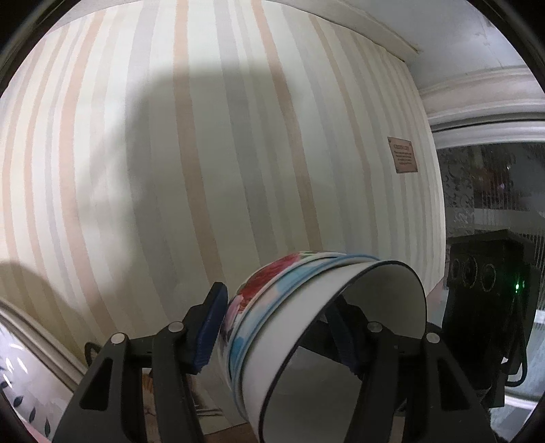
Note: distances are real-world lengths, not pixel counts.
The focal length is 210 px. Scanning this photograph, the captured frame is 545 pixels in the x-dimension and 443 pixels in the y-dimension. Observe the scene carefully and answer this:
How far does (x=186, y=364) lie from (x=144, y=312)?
4.07 inches

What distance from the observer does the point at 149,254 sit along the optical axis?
13.3 cm

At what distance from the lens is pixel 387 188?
247 millimetres

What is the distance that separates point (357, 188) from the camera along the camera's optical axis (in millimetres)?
218

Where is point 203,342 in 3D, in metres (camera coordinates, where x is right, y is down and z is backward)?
(-0.030, 0.049, -0.076)

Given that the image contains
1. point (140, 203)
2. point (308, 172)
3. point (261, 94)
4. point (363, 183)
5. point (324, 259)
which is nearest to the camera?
point (324, 259)

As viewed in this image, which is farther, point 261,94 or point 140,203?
point 261,94

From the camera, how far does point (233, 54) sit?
0.13 meters

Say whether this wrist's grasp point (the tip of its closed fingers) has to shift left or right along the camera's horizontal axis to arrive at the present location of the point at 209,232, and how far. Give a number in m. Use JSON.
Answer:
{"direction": "left", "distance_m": 0.048}

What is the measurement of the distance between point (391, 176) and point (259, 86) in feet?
0.68

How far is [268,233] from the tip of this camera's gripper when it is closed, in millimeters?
55

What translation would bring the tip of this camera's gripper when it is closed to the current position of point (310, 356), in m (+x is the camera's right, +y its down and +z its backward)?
(0.029, 0.066, -0.008)

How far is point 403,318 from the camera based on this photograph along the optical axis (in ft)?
0.37

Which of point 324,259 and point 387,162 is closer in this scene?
point 324,259

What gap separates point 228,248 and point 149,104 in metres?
0.13

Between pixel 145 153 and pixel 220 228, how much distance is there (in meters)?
0.08

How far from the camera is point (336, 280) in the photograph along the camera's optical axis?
8.0cm

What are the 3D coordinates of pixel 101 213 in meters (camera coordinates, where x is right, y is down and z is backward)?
(-0.124, -0.011, -0.112)

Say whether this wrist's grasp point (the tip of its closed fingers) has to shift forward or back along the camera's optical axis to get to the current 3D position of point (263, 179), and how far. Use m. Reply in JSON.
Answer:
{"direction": "forward", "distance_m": 0.036}

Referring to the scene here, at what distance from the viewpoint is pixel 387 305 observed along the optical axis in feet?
0.39

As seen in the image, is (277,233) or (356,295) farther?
(277,233)

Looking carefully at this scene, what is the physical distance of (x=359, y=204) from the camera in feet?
0.73

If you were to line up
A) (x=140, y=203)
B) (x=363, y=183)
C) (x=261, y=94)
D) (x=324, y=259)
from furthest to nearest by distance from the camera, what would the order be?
(x=363, y=183) → (x=261, y=94) → (x=140, y=203) → (x=324, y=259)

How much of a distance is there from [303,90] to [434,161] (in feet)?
1.17

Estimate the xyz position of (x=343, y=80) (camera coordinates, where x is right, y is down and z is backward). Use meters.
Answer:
(0.082, -0.175, -0.189)

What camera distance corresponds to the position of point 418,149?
0.29 meters

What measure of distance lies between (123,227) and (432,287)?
0.52 metres
